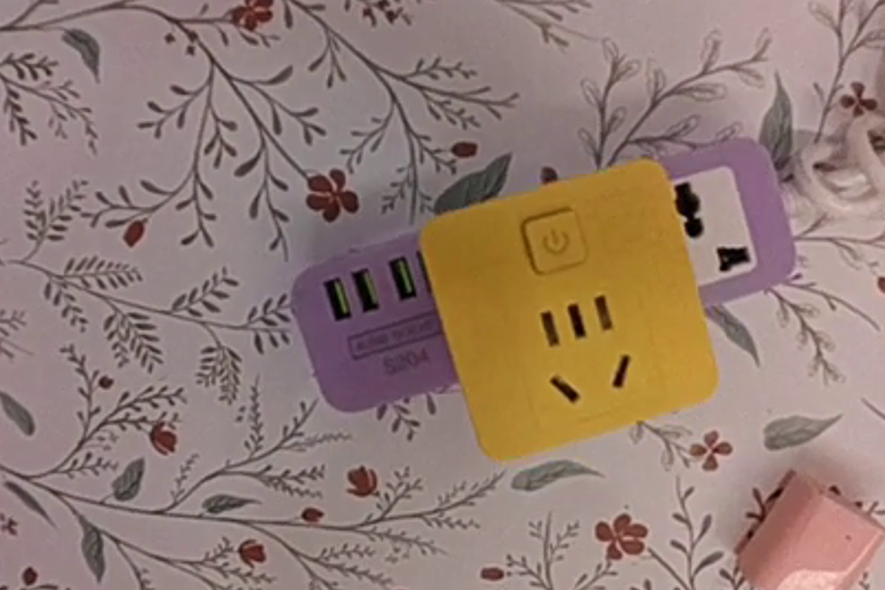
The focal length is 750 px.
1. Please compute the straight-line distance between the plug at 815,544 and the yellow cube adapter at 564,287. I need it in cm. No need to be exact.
15
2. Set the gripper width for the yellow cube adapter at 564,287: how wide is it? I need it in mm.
58
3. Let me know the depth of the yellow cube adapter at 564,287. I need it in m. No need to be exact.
0.17
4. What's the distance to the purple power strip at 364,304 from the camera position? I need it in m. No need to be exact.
0.23
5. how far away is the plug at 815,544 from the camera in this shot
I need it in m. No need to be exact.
0.24
